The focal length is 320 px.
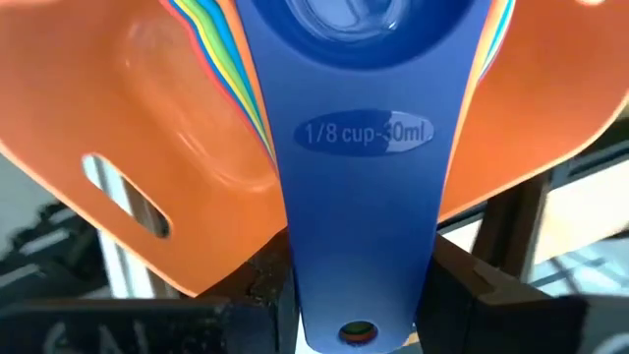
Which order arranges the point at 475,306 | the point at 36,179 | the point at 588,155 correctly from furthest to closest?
the point at 588,155 > the point at 36,179 > the point at 475,306

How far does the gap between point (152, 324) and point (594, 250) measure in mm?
383

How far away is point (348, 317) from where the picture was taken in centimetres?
8.4

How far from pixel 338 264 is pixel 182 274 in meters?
0.103

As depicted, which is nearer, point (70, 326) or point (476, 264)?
point (70, 326)

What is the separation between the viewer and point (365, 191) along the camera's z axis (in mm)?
62

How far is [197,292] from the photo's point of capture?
0.146 m

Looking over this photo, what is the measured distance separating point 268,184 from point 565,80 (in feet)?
0.526

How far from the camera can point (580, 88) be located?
0.129 meters

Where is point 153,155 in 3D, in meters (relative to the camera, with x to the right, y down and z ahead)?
(-0.083, -0.012, 0.162)

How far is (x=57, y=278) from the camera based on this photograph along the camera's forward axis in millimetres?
244

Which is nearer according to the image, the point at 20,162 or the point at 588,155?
the point at 20,162

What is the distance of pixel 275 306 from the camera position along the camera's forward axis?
0.061m

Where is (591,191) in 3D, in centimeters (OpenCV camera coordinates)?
(21.2, 0.9, 24.2)

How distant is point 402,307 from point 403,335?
0.51 inches

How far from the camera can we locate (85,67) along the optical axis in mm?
128

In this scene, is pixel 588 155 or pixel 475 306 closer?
pixel 475 306

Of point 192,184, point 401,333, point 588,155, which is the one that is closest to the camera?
point 401,333

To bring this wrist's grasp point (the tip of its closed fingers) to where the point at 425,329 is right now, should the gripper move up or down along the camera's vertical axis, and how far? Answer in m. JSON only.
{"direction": "down", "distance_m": 0.019}

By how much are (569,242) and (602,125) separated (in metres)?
0.207

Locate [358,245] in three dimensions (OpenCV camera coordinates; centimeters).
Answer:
(0.9, 1.4, 6.9)

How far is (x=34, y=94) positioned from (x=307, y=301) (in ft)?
0.374

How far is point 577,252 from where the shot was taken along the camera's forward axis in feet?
0.956

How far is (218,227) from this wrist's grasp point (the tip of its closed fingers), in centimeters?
9.5

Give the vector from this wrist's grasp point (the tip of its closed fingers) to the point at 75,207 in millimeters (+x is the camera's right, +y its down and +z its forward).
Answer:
(-100, -8, 8)

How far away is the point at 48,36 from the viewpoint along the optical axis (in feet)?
0.350

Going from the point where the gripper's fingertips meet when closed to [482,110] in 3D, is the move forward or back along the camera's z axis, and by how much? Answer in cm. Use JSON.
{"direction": "forward", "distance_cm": 5.0}
